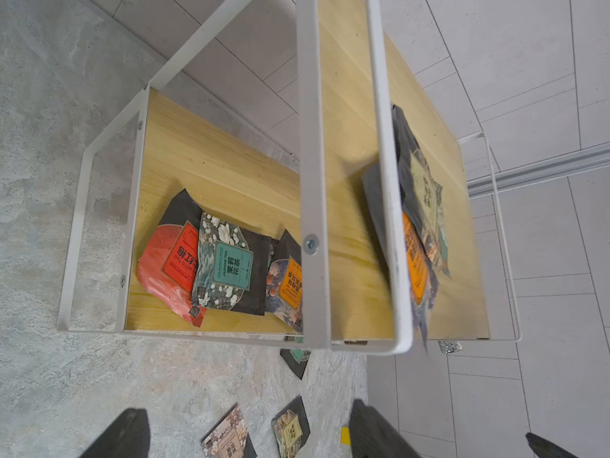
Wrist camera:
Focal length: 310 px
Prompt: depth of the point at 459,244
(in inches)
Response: 11.4in

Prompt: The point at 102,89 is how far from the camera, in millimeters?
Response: 374mm

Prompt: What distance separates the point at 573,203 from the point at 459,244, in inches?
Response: 24.6in

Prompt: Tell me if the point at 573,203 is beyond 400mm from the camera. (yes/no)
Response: yes

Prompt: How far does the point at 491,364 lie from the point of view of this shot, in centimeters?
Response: 74.4cm

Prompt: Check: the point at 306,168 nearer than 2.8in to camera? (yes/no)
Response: no

